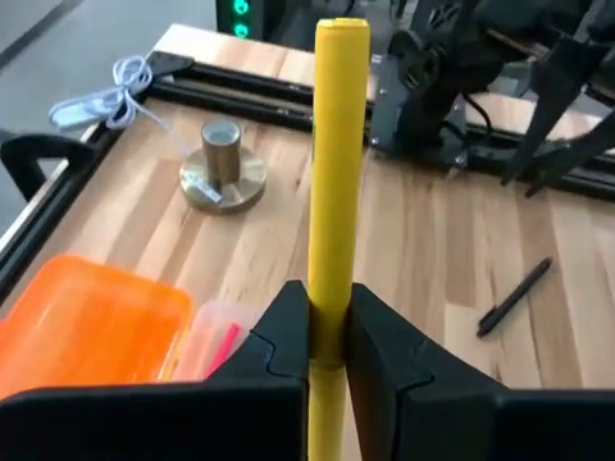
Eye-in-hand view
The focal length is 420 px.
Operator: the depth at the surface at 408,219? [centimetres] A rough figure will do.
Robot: 48 centimetres from the camera.
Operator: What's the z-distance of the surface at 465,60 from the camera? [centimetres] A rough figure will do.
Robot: About 41 centimetres.
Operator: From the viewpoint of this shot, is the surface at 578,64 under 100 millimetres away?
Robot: no
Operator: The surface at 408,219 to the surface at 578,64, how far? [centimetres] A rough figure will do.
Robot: Looks like 26 centimetres.
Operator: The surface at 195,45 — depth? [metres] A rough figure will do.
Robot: I'd say 0.62 metres.
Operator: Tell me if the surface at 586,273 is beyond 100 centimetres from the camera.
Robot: no
